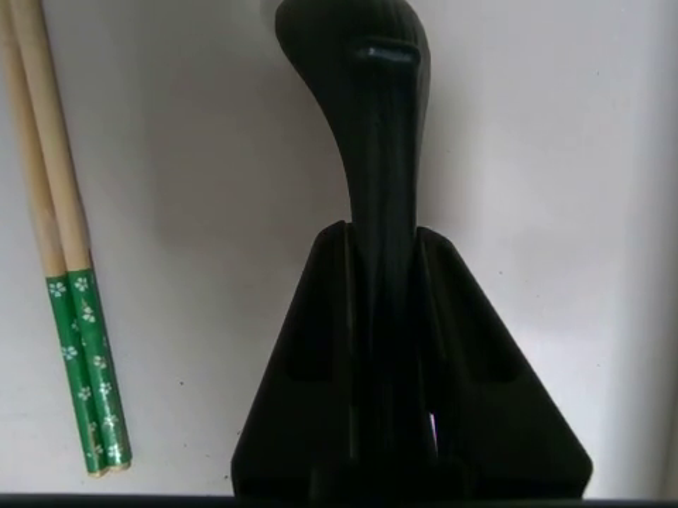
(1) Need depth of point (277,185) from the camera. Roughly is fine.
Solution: It's about 0.16 metres away.
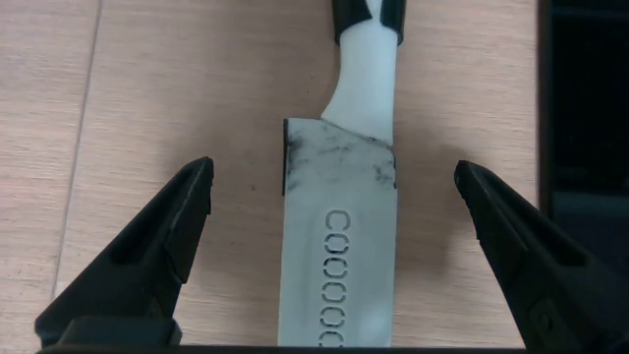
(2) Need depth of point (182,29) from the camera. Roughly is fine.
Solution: It's about 0.16 metres away.
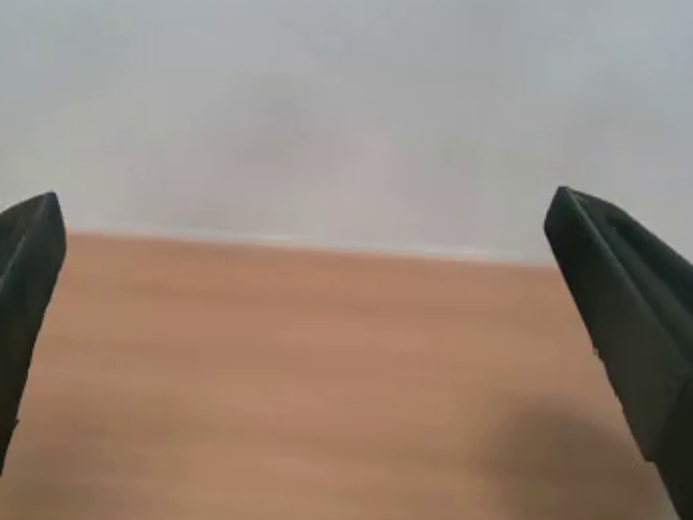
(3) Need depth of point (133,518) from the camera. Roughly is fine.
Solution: It's about 0.53 metres away.
